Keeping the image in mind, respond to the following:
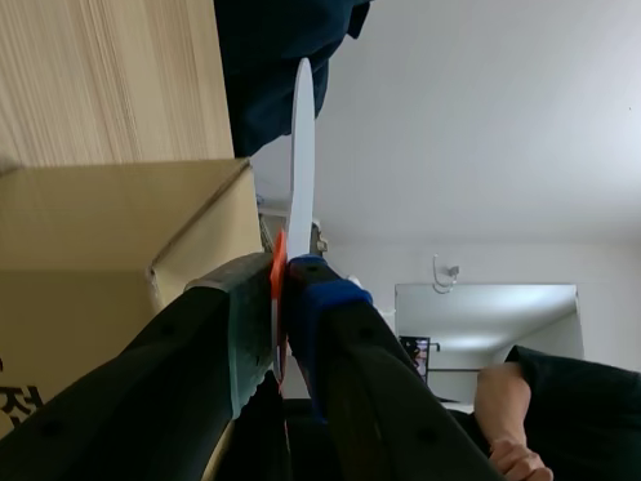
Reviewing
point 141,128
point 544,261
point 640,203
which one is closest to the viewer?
point 141,128

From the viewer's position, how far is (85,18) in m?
0.274

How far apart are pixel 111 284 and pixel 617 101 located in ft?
5.279

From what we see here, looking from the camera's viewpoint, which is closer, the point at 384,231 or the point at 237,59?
the point at 237,59

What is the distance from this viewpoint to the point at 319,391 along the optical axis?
101 mm

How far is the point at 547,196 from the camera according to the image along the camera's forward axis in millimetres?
1974

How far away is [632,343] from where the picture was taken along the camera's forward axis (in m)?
2.241

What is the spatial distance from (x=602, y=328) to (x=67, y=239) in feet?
8.455

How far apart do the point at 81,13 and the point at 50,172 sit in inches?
4.16

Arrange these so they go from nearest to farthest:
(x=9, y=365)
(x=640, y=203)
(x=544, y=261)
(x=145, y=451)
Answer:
(x=145, y=451) → (x=9, y=365) → (x=640, y=203) → (x=544, y=261)

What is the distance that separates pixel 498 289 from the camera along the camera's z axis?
2.476 m

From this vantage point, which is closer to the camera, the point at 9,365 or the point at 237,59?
the point at 9,365

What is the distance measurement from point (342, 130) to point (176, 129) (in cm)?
132.0

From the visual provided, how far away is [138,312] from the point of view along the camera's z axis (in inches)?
5.25

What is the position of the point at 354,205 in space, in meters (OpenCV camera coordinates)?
(0.145, -0.148, 2.180)

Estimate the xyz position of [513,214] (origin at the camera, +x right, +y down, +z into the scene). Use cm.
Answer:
(83.0, -11.0, 215.0)

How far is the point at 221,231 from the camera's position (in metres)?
0.181

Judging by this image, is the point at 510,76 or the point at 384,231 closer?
the point at 510,76

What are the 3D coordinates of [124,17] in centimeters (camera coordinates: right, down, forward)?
(-12.0, -13.7, 31.4)

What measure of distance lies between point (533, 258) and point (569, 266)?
169 millimetres

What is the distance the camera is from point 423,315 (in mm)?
2797

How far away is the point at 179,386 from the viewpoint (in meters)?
0.081

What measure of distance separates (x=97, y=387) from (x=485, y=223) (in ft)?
7.625
